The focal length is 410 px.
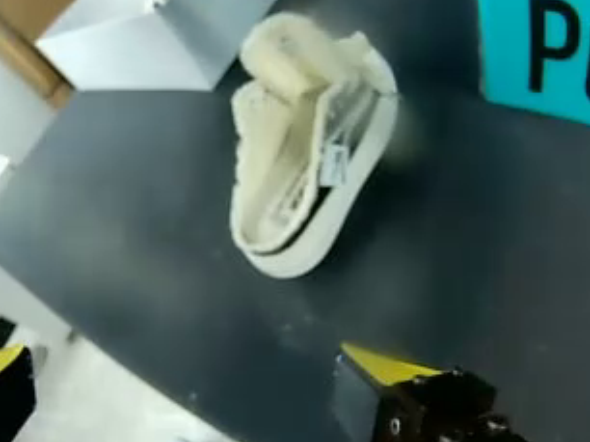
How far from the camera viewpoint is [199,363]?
33.2 cm

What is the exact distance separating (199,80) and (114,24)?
0.14m

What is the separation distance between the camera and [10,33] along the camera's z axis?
3.479 ft

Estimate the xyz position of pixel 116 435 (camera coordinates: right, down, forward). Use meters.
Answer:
(-0.527, 0.699, 1.089)

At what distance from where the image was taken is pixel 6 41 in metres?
1.05

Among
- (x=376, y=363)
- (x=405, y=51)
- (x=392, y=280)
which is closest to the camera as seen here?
(x=376, y=363)

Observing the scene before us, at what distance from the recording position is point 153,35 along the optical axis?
0.46m

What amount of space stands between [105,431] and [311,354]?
116.3 cm

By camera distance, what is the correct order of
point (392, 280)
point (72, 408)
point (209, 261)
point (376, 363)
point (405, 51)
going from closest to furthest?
point (376, 363), point (392, 280), point (209, 261), point (405, 51), point (72, 408)

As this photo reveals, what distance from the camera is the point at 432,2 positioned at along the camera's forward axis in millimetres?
474

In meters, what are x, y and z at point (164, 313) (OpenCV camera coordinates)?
(-0.122, 0.090, 0.370)

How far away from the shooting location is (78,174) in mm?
551

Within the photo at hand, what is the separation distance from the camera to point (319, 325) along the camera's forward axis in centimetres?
31.9

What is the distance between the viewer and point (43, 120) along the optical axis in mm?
1382

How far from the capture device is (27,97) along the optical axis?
1.30 m

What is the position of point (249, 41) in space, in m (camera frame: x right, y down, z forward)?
(-0.033, -0.155, 0.331)

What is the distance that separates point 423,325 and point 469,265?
0.06m

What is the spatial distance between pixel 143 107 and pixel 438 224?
1.525 ft

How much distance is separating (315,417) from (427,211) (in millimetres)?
187

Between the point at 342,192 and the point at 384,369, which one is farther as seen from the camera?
the point at 342,192

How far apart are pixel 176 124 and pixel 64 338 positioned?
4.082 ft

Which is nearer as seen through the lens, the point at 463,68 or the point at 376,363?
the point at 376,363
